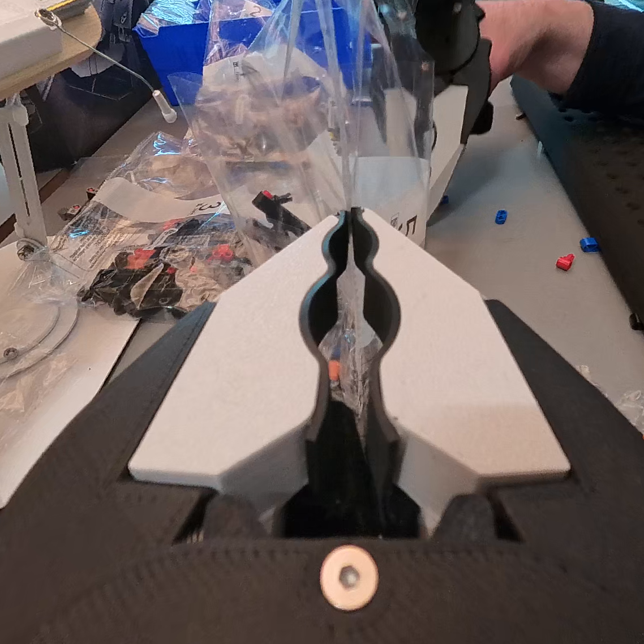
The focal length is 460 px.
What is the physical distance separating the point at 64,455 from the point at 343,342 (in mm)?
134

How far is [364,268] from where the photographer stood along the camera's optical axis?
12.4cm

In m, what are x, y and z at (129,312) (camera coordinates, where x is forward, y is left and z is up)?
(0.326, 0.130, 0.011)

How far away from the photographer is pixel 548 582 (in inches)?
2.03

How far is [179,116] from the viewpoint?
1.922ft

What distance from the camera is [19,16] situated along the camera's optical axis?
0.818 ft

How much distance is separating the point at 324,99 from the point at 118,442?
152 mm

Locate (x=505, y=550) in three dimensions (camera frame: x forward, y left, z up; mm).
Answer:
(54, -21, -25)

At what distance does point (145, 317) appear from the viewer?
0.328 metres

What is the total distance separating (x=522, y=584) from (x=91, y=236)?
0.392 metres

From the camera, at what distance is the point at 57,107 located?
0.485 m

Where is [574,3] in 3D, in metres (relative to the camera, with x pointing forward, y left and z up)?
(0.330, -0.210, 0.266)

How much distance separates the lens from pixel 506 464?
0.217 ft

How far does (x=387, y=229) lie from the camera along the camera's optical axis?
0.380ft

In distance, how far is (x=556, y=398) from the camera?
7.4 centimetres
